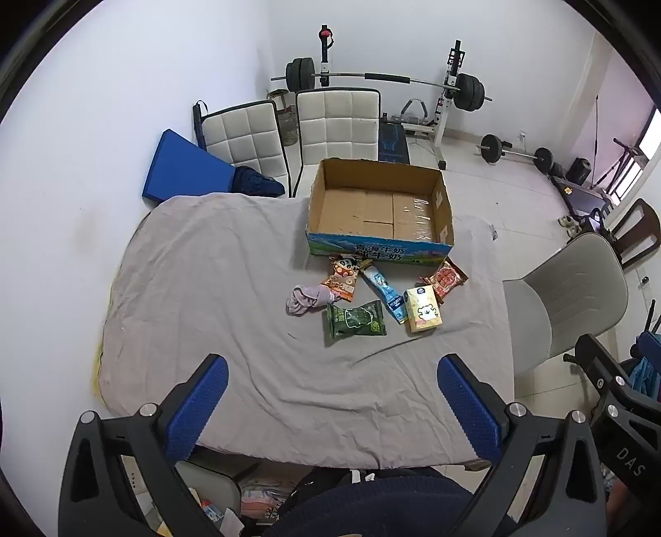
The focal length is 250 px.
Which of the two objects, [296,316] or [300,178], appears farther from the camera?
[300,178]

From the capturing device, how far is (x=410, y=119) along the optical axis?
187.1 centimetres

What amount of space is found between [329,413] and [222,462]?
84.0 cm

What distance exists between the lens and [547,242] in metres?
1.456

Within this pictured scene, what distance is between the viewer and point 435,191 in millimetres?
638

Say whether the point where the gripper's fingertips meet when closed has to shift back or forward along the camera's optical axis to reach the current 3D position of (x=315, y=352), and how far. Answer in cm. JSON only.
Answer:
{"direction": "forward", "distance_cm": 37.3}

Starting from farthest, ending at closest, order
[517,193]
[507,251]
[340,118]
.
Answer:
[517,193] > [507,251] > [340,118]

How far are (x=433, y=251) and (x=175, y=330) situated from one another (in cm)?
62.7

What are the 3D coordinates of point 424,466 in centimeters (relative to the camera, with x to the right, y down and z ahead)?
(18.2, 37.5, 38.3)

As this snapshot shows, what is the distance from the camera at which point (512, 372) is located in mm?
456

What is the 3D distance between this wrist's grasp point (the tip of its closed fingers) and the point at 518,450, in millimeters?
102

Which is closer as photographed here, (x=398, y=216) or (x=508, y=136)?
(x=398, y=216)

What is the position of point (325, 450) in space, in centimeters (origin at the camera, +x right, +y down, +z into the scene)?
(-1.4, 32.8, 40.6)

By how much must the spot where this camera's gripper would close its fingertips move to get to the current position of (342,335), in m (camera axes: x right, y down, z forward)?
(0.020, 0.081, 0.389)

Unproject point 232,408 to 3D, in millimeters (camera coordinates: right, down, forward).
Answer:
(-205, 265, 443)

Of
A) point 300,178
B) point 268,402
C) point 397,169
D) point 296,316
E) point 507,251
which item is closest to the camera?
point 268,402

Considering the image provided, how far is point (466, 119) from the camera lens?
5.870ft

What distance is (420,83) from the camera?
1.542 metres

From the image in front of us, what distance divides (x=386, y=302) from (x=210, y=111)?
1231 millimetres

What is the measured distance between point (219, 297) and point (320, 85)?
1.830 metres

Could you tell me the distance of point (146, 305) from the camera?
0.546 metres

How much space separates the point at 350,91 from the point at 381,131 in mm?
936

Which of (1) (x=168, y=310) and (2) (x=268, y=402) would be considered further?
(1) (x=168, y=310)

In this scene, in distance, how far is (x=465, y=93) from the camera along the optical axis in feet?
4.152

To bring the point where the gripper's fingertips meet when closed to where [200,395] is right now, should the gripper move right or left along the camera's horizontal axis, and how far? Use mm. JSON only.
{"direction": "left", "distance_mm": 55}

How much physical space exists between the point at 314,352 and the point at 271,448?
22.3cm

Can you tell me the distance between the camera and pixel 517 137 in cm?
176.4
